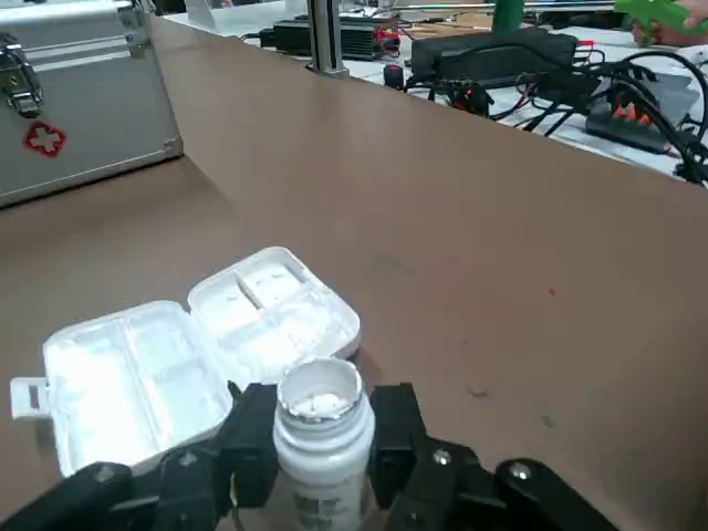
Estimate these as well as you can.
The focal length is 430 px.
How long would a straight line from the box near (176, 354) to the bottle near (321, 426) be?
161 millimeters
depth of the bottle near (321, 426)
108 millimeters
For my depth test, please say which of pixel (56, 96) and the box near (176, 354) is the farther object.
Pixel (56, 96)
Could you check if pixel (660, 74) is closer to the camera than 300 millimeters? True or false?
False
Quick one: depth of pixel (537, 449)?
202 millimeters
dist pixel (91, 143) to pixel (56, 96)?
49 millimeters
Pixel (91, 143) is how far from the camera?
425 millimeters
